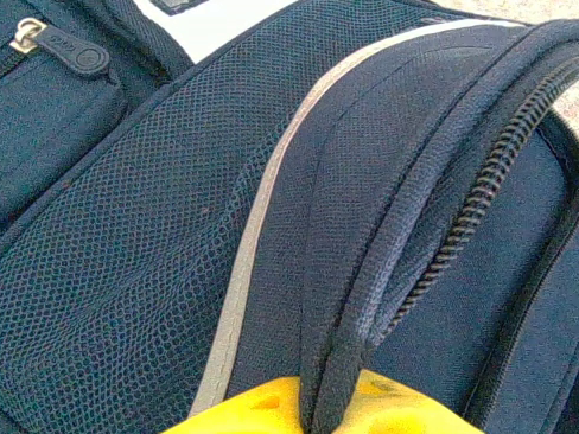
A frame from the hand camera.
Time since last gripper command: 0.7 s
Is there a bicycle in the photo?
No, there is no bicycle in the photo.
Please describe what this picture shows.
The picture shows a close-up view of a dark blue fabric bag with mesh, light trim and zippers, with part of a yellow gripper at the bottom edge.
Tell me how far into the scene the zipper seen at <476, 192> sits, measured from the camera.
Around 7.6 centimetres
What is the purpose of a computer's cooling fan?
A cooling fan moves air through the computer to carry heat away from its components.
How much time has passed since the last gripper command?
It has been 0.7 s since the last gripper command.
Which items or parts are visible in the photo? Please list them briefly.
Dark blue bag, mesh panel, light trim, zippers, zipper pull, yellow gripper.
